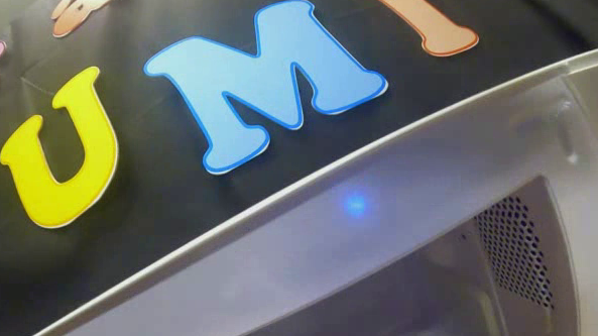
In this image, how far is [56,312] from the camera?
1.437 ft

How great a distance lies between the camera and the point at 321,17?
1.860ft

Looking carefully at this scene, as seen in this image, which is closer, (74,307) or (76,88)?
(74,307)

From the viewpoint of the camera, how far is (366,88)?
526 mm

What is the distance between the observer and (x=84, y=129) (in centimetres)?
52.4

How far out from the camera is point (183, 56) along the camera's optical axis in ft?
1.803

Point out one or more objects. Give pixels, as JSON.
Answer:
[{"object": "open microwave", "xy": [514, 283]}]

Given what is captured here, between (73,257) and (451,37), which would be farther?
(451,37)

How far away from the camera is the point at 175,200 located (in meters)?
0.487

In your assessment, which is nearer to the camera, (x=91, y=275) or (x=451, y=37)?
(x=91, y=275)

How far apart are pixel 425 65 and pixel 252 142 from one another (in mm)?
344

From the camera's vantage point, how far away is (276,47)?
0.547 meters

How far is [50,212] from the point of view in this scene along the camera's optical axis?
0.487 metres

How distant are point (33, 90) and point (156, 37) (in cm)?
32.1

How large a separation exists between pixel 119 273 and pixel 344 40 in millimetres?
599

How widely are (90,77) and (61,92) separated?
7.8 cm

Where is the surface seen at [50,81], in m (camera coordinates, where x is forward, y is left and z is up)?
(0.564, 0.520, 0.271)

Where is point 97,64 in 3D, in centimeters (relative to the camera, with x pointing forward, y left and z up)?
(56.3, 38.9, 27.8)
